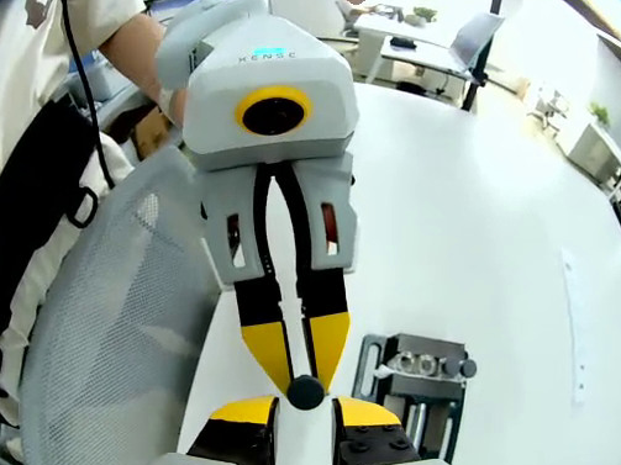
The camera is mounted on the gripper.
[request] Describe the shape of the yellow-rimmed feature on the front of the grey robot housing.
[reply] A rounded oval ring
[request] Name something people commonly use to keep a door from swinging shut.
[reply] A doorstop wedge
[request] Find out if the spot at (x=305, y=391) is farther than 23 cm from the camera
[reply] No
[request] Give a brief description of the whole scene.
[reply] A grey robotic gripper with black and yellow fingers reaches over a white table, meeting another pair of yellow and black fingertips at a small dark object. A metal fixture sits on the table to the right, and a grey mesh surface and part of a person are on the left. Desks and other office furniture are visible in the background.
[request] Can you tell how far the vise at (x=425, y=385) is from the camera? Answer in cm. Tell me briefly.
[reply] Close to 20.3 cm.
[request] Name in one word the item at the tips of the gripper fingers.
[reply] Disc
